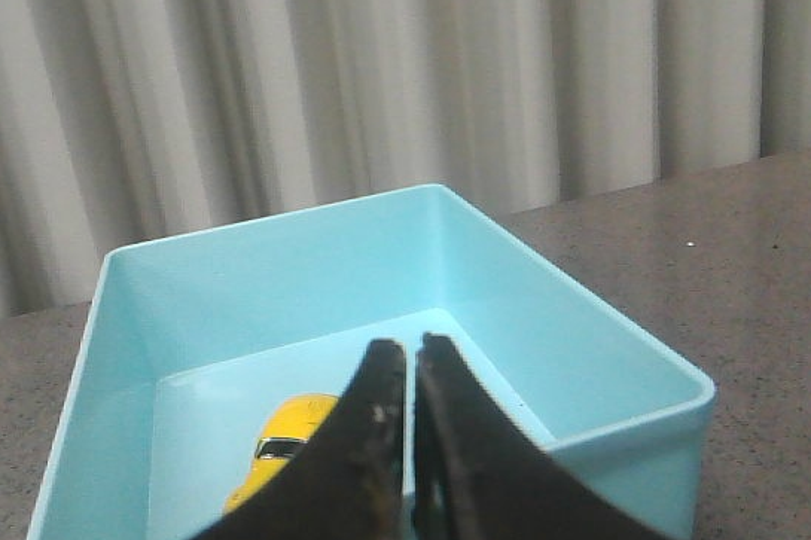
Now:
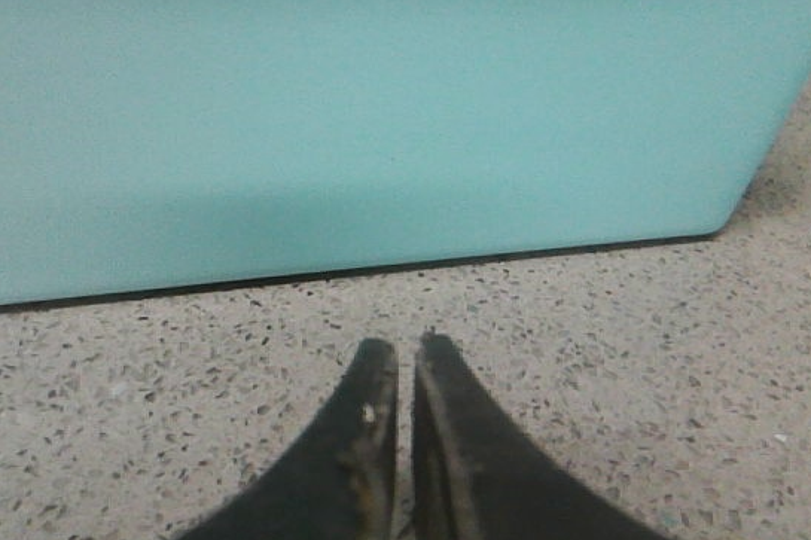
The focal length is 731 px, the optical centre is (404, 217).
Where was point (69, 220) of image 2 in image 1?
out of view
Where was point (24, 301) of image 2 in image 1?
out of view
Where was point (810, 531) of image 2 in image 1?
out of view
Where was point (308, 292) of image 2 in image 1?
out of view
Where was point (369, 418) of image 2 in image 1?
on the gripper
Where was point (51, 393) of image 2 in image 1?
out of view
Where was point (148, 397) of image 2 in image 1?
out of view
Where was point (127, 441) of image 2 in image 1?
out of view
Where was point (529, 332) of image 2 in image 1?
out of view
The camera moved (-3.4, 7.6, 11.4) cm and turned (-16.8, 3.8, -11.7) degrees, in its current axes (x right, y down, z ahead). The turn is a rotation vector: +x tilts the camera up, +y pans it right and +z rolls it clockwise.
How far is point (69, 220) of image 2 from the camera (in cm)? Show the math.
In image 1: out of view, so can't triangulate
Depth by eye ≈ 16.3 cm
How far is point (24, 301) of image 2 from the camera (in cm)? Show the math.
In image 1: out of view, so can't triangulate
Depth by eye ≈ 17.5 cm
